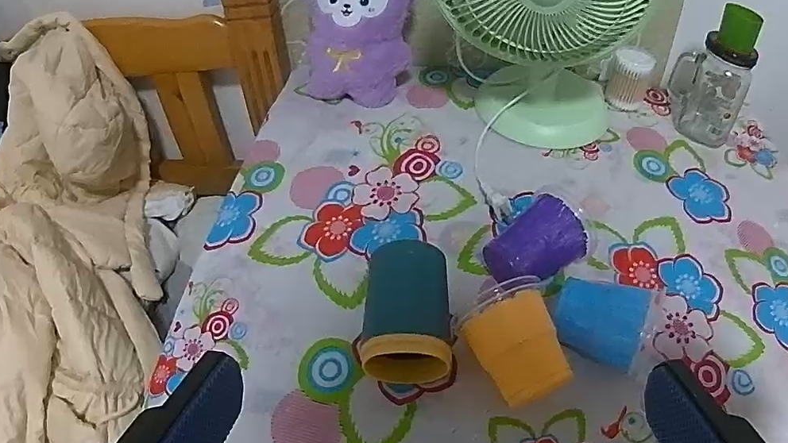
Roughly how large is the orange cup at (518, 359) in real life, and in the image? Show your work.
Actual size: about 8.6 cm
Opposite edges: (492, 286), (533, 400)
Apparent size = sqrt((533 - 492)^2 + (400 - 286)^2) = 121 px
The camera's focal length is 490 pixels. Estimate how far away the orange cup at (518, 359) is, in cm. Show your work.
Depth = focal length * actual size / apparent size = 490 * 8.6 / 121 = 34.8 cm
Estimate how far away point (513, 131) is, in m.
0.577
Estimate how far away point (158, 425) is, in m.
0.076
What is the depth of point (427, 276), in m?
0.379
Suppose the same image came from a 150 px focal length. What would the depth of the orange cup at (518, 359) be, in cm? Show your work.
Depth = focal length * actual size / apparent size = 150 * 8.6 / 121 = 10.7 cm
